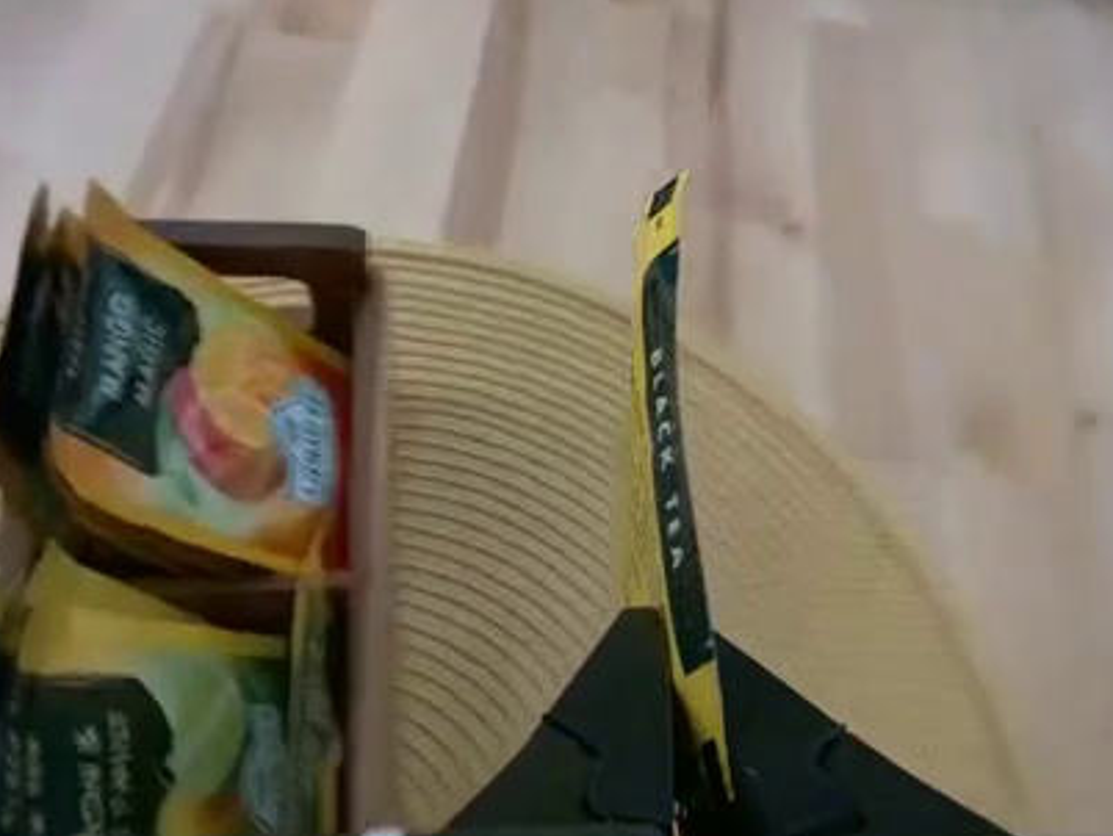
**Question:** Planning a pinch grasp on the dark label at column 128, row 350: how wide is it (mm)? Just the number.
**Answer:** 20

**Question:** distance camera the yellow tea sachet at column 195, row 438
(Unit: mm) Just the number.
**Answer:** 176

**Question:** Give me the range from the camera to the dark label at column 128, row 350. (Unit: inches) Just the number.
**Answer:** 6.7

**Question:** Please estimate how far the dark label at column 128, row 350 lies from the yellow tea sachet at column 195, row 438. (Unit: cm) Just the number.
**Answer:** 2.0

